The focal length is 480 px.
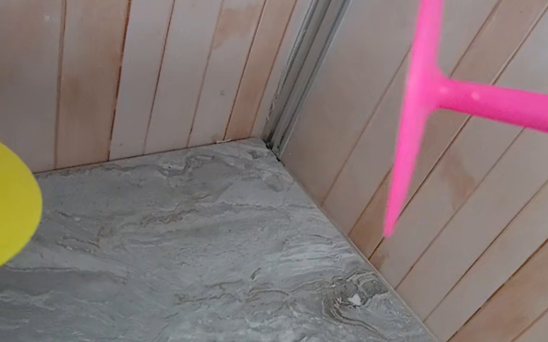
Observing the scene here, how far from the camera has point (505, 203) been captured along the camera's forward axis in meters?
0.617

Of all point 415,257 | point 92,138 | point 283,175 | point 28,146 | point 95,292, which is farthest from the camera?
point 283,175

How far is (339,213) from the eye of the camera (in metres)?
0.837

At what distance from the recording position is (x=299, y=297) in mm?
621

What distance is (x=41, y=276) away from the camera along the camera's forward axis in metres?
0.532

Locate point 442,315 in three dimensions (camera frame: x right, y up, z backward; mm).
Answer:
(270, -217, -713)

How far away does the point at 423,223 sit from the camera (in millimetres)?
715

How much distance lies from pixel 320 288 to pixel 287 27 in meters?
0.371

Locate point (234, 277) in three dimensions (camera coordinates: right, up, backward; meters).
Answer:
(-0.046, -0.128, -0.612)

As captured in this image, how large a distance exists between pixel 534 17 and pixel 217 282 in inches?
19.38

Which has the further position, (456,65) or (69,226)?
(456,65)

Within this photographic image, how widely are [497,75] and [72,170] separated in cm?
54.4

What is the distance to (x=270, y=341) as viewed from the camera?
559 mm

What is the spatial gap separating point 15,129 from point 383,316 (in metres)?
0.486

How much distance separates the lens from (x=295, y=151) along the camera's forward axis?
882 mm

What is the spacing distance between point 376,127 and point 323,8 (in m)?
0.180

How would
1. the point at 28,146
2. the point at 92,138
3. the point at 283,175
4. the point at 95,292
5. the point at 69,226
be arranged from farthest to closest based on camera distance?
the point at 283,175 > the point at 92,138 > the point at 28,146 > the point at 69,226 > the point at 95,292

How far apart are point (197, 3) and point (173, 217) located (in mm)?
247

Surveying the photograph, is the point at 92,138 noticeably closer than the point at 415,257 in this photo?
Yes

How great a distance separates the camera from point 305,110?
2.792ft

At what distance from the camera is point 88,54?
2.001ft

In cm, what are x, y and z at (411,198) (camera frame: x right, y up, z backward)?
(21.7, -4.0, -72.5)
